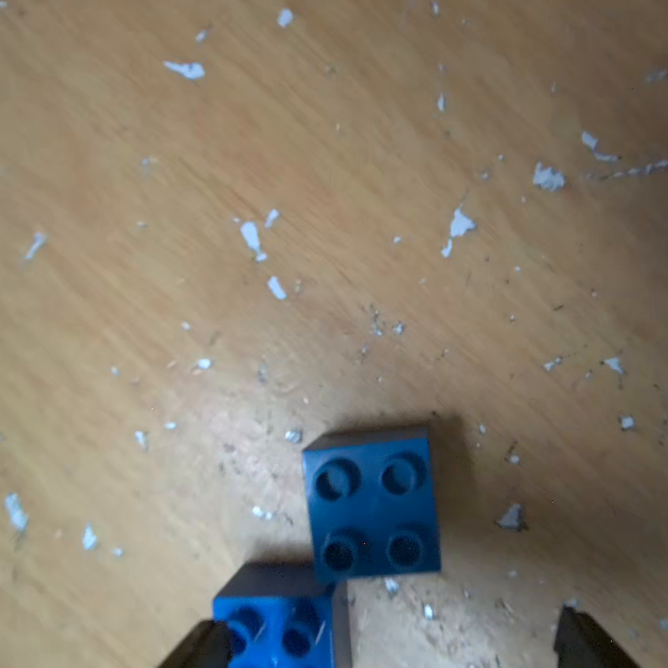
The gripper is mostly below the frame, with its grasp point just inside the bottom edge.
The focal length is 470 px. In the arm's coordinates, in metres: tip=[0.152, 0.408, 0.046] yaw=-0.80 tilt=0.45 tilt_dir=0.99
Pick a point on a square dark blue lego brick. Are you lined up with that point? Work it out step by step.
Square dark blue lego brick: pixel (287, 613)
Going straight down, the gripper lands at: (395, 564)
Gap right in the picture ≈ -0.026 m
Gap up in the picture ≈ -0.005 m
Picture right, in the arm's axes = (cos(yaw), sin(yaw)) = (cos(-0.80), sin(-0.80)) = (0.697, -0.717)
Picture up, in the arm's axes = (-sin(yaw), cos(yaw)) = (0.717, 0.697)
Move = gap right × picture right + gap up × picture up = -0.026 × (0.697, -0.717) + (-0.005) × (0.717, 0.697) = (-0.022, 0.015) m
New position = tip + move = (0.152, 0.408) + (-0.022, 0.015) = (0.130, 0.423) m
Distance to move = √((-0.022)² + 0.015²) = 0.027 m
Lined up (within 0.02 m)? 0.027 ≥ 0.02, so no
